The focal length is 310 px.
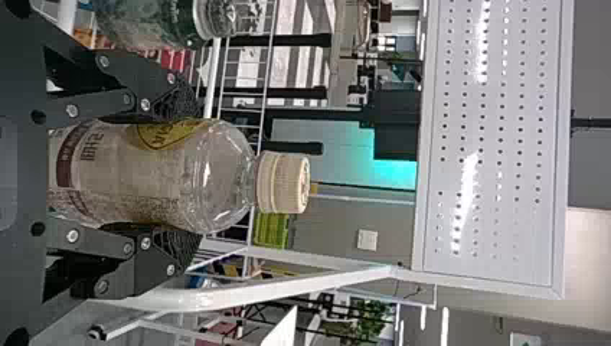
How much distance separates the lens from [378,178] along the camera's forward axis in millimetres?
2125

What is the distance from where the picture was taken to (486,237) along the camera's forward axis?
422 mm

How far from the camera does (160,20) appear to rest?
29.0 cm

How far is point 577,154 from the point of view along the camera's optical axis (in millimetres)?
2233

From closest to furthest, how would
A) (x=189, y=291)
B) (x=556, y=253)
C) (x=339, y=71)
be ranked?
(x=189, y=291) < (x=556, y=253) < (x=339, y=71)

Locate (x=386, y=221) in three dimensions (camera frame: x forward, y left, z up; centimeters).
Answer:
(203.6, -49.9, -32.3)

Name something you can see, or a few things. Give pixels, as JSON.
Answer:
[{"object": "clear bottle", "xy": [224, 178]}]

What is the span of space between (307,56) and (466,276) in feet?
15.06

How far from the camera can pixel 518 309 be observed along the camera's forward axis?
72.03 inches

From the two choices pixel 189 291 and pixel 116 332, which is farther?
pixel 116 332

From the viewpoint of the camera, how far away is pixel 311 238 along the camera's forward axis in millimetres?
2132

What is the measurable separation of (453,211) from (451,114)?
0.14m

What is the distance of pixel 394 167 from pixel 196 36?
193.1 centimetres

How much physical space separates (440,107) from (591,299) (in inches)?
82.43

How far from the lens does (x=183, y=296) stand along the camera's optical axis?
23.2 centimetres

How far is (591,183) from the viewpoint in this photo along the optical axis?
212.5 centimetres

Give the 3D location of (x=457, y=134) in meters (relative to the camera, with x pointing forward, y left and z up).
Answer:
(0.441, -0.208, 0.052)

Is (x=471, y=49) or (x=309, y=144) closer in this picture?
(x=471, y=49)
